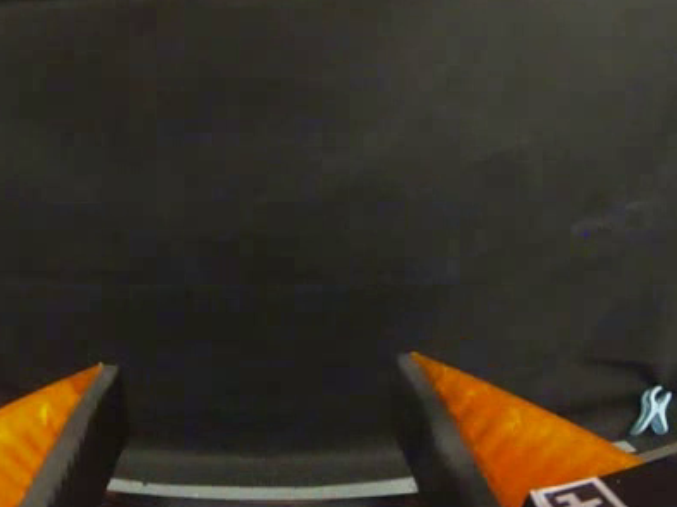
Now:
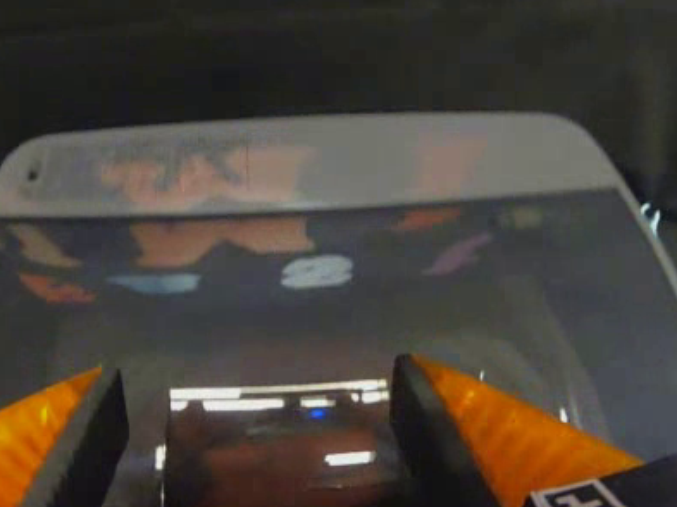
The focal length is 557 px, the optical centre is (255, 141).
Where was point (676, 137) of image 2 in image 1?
out of view
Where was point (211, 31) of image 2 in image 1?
[225, 296]
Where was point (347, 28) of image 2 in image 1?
[368, 293]
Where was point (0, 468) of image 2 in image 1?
on the gripper
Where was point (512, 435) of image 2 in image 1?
on the gripper
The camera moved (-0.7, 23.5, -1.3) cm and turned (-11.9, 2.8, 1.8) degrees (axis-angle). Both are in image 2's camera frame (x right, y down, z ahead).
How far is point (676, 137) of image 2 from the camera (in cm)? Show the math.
Same point in image 1: out of view, so can't triangulate
Estimated depth ≈ 84.0 cm
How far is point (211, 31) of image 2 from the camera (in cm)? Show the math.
Same point in image 1: (225, 296)
Lens distortion: too large to triangulate
Estimated depth ≈ 68.6 cm
